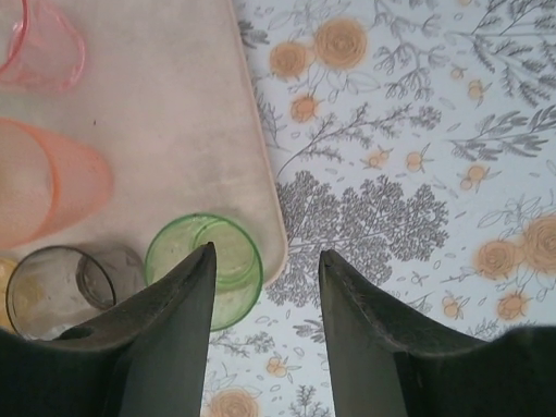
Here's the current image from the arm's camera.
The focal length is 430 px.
Is the tray at (162, 100) right of the gripper or left of it?
Left.
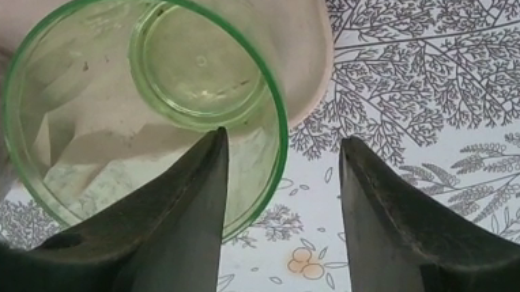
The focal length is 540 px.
Is the small translucent green plastic tumbler at (200, 72) right of the gripper or left of it?
Left.
